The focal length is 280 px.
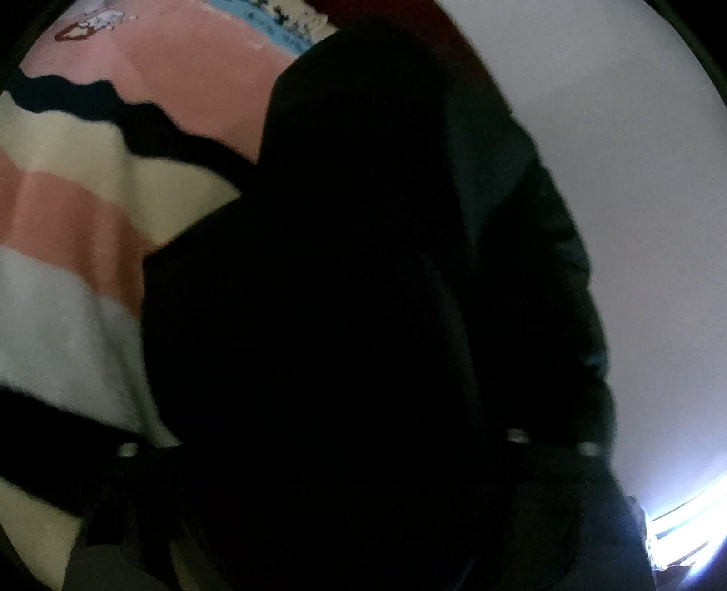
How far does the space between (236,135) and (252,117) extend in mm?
47

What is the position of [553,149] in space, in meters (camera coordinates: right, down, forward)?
(0.997, -0.812, 1.013)

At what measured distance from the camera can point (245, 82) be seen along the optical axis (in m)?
0.197

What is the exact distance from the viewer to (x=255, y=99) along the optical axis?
19.8cm

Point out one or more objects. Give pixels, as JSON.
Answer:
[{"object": "bright window strip", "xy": [691, 514]}, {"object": "striped bedspread", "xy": [55, 237]}, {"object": "large black garment", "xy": [364, 273]}, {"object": "white wall", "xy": [636, 227]}]

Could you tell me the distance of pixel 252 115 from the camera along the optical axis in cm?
18.1

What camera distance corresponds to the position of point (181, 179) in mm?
108

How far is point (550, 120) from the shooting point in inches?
40.28

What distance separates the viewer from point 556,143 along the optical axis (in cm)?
100.0

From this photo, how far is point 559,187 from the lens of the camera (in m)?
0.984

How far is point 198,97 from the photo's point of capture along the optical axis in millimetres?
135

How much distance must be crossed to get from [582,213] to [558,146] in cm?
43.8

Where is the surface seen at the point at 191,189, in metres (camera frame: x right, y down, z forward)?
(-0.084, -0.058, 0.112)
